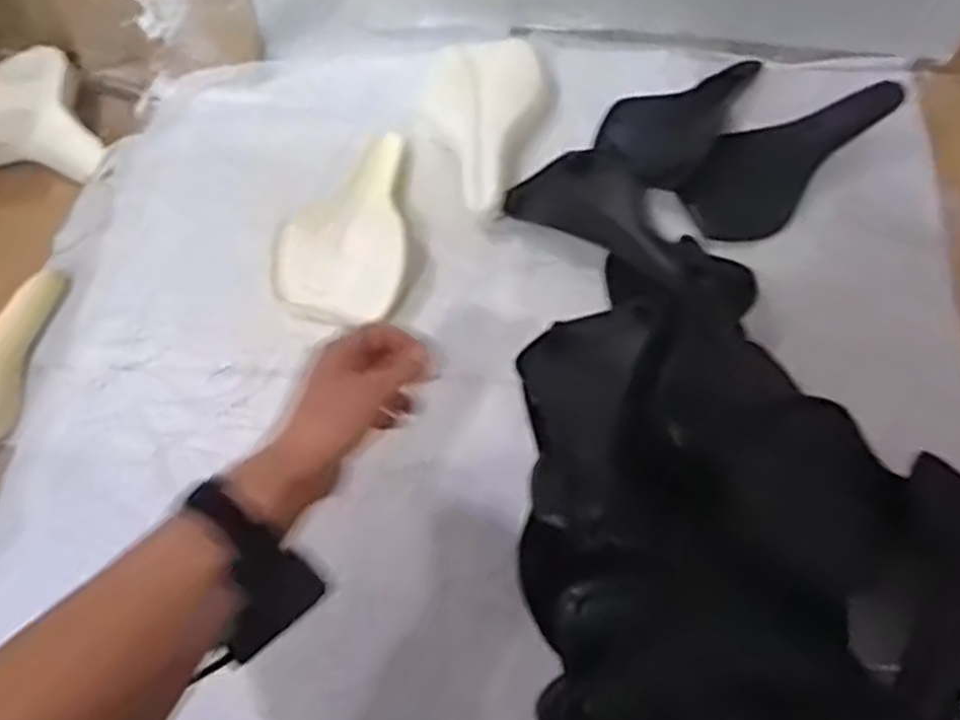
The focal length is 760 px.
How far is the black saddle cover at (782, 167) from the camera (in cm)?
70.2
